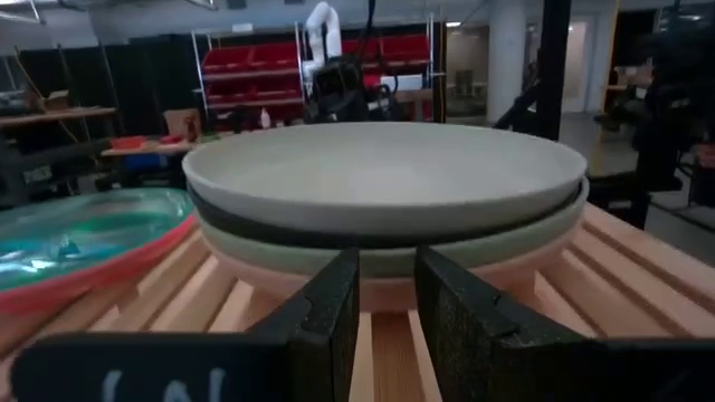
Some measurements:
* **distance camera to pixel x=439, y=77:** 4.510m.
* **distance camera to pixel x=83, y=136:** 3.894m.
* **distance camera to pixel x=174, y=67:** 4.473m.
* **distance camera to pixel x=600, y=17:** 4.171m.
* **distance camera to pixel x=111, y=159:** 3.345m.
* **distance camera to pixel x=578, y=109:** 4.485m.
